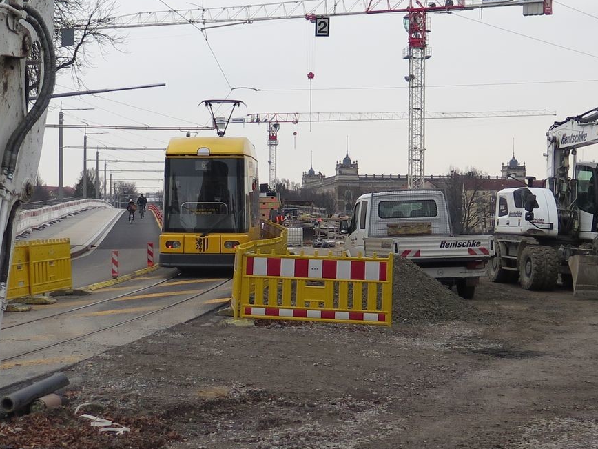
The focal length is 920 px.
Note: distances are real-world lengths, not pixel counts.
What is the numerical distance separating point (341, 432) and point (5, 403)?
8.70ft

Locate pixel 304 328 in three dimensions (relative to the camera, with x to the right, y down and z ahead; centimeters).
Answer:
(7, 152, 1366)

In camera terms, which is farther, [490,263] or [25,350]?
[490,263]

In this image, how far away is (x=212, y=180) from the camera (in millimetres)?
22270

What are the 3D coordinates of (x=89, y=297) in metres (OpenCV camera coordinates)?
(-4.21, 1.47, 18.26)

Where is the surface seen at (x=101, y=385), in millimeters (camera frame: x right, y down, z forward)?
(-1891, 1538, 8751)

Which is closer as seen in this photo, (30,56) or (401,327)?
(30,56)

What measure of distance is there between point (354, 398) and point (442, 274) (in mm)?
9754

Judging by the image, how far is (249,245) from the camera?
17277mm

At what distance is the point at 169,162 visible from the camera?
22539mm

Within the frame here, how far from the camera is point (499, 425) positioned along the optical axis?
7.72 metres

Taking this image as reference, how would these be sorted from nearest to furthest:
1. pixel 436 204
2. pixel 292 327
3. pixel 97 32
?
pixel 292 327 → pixel 436 204 → pixel 97 32

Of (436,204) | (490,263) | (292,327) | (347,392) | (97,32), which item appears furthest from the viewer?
(97,32)

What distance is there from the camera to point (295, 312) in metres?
14.2

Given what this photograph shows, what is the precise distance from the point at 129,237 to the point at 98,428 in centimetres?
3557

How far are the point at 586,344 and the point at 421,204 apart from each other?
7796 mm

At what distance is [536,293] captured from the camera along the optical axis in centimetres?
2108

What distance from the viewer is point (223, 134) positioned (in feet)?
96.7

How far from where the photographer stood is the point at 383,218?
2022cm

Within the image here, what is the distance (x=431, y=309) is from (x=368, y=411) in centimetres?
731

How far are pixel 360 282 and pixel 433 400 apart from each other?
5.48 m

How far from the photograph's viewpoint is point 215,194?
2229 cm

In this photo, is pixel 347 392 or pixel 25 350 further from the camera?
pixel 25 350
